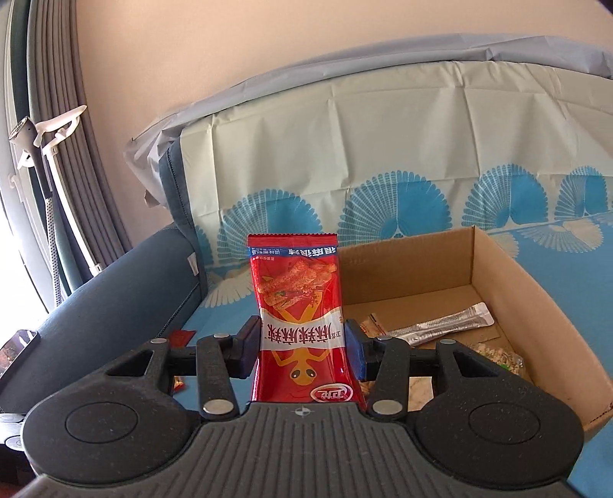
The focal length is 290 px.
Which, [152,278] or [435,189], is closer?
[152,278]

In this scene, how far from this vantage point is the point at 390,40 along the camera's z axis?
608 mm

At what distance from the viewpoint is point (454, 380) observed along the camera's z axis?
0.206 feet

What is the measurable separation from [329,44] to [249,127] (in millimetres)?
355

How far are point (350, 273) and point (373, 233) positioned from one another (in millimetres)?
229

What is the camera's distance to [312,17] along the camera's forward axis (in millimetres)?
617

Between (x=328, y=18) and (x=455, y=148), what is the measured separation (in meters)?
0.518

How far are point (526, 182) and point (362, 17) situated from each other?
634mm

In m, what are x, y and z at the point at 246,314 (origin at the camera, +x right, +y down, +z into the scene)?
(-0.112, 0.116, 0.561)

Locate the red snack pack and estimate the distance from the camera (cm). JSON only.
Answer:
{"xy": [301, 326], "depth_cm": 14.8}

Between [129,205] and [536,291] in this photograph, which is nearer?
[536,291]

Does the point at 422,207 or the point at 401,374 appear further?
the point at 422,207

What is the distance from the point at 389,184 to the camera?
0.606 metres

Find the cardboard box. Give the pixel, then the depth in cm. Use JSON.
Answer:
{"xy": [536, 306], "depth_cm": 22.2}

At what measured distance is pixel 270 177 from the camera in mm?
649

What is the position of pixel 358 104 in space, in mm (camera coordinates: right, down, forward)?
(126, -347, 578)

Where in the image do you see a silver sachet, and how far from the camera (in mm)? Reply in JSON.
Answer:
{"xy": [448, 324], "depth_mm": 342}

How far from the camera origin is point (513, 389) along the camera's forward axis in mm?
53

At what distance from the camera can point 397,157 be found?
0.590 m

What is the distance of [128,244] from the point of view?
3.339 feet
